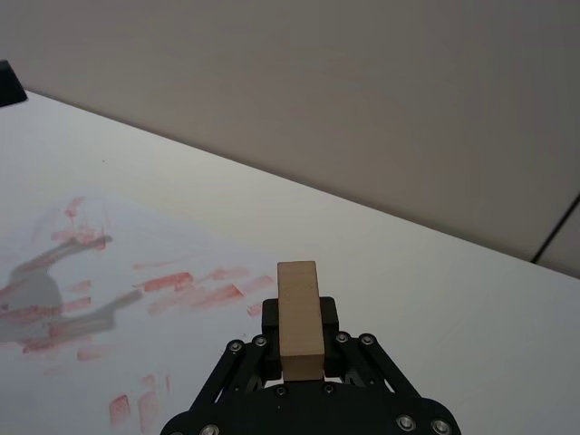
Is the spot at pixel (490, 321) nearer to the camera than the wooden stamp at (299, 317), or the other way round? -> The wooden stamp at (299, 317)
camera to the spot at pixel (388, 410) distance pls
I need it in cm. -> About 10.1 cm
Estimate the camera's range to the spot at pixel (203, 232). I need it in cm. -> About 36.7 cm
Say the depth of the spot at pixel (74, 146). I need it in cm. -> About 46.4 cm
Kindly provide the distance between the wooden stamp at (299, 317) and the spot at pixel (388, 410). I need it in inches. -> About 2.1 in
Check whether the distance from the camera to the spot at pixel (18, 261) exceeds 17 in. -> No
